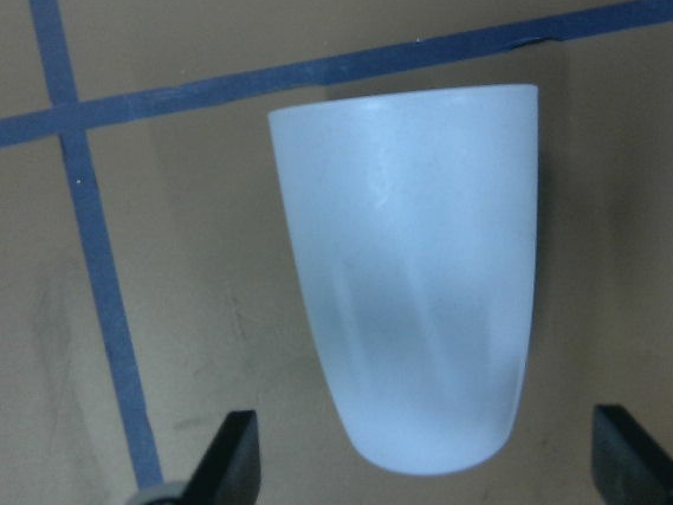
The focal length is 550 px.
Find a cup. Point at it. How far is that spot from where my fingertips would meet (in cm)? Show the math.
Where the fingertips would meet: pixel (421, 420), depth ≈ 16.0 cm
Cup: pixel (408, 188), depth ≈ 13.1 cm
Forward = object depth - fingertip depth = 13.1 - 16.0 = -2.9 cm
Right of the fingertips ≈ -0.5 cm
Down from the fingertips ≈ -6.6 cm
Distance = √(forward² + right² + down²) = √((-2.9)² + (-0.5)² + (-6.6)²) = 7.2 cm
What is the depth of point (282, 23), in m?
0.197
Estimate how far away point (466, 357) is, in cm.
14.1
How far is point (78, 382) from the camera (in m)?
0.203
